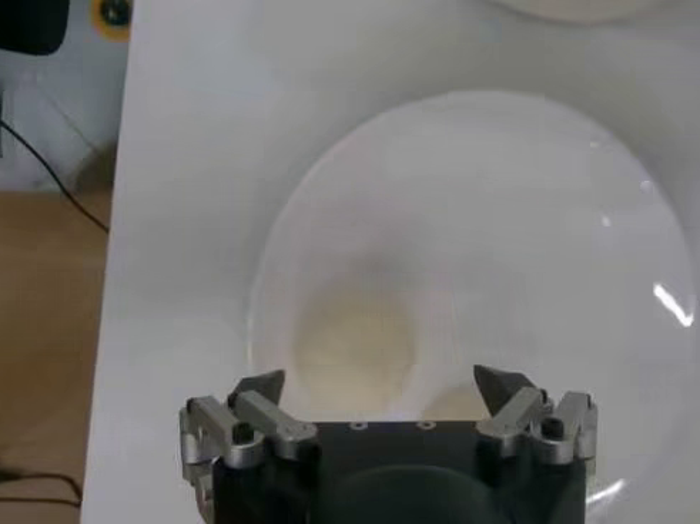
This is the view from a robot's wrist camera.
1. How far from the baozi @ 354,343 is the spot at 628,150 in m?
0.243
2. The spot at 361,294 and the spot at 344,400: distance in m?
0.073
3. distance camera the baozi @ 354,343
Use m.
0.313
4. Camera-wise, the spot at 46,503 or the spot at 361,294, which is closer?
spot at 361,294
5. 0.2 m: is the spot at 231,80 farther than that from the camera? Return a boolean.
True
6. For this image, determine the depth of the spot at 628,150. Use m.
0.337
